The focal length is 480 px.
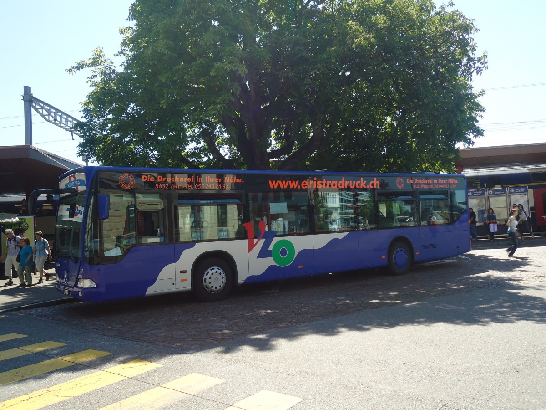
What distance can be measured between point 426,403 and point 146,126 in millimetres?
13998

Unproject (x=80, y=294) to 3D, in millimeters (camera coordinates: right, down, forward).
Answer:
(-3774, 1751, 9406)

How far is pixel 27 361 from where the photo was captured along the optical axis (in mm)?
6484

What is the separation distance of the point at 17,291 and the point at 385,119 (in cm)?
1464

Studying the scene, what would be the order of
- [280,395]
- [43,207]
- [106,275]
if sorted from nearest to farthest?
[280,395] < [106,275] < [43,207]

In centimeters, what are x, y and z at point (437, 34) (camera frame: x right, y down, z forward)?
(545, -567, 1597)

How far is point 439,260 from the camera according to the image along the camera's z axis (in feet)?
60.2

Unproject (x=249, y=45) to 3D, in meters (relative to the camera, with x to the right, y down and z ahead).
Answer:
(-0.74, -5.03, 15.15)

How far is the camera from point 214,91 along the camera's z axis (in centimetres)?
1447

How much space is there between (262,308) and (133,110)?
9363 millimetres

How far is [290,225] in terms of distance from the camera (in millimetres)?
12133

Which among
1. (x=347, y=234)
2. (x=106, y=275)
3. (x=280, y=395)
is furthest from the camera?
(x=347, y=234)

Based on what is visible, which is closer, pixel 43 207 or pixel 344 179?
pixel 344 179

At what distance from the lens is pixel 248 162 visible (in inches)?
707

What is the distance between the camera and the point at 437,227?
15.2 meters

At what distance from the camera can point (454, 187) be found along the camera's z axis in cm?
1590

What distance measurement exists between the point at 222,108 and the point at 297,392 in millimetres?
10513

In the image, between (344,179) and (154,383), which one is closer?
(154,383)

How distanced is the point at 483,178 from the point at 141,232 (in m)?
21.3

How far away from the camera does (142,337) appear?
7.67 metres

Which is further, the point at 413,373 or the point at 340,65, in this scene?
the point at 340,65

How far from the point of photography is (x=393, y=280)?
1336cm

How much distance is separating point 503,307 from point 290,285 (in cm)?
588
